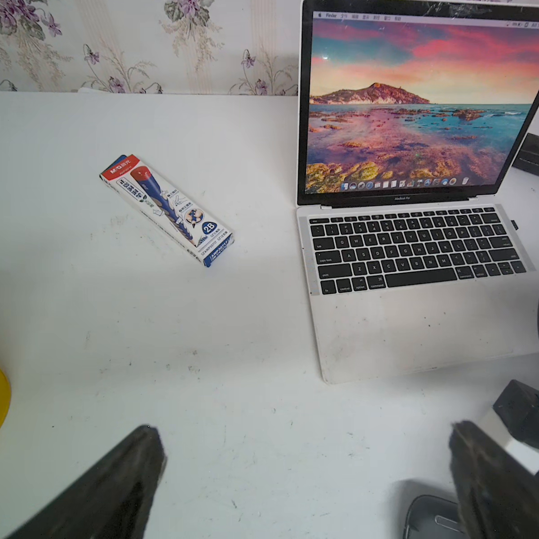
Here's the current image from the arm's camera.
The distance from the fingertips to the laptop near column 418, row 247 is 34 cm.
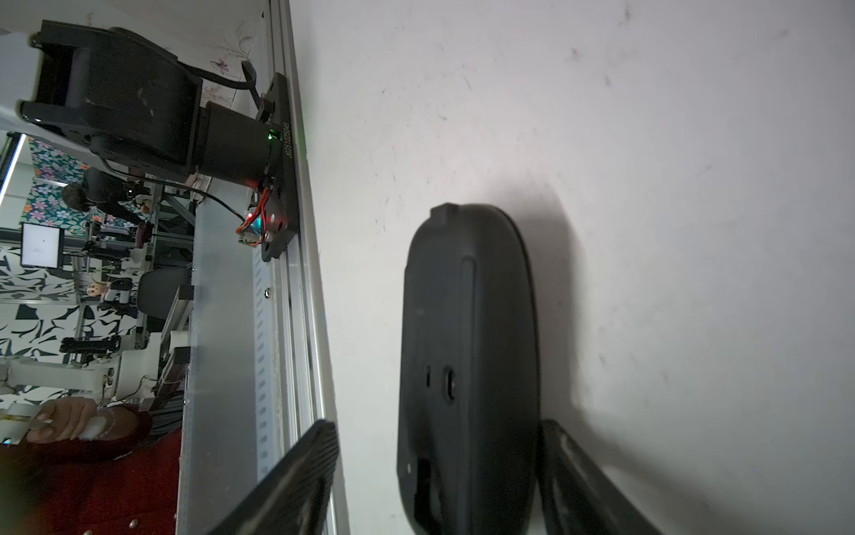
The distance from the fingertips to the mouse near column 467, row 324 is 4 cm.
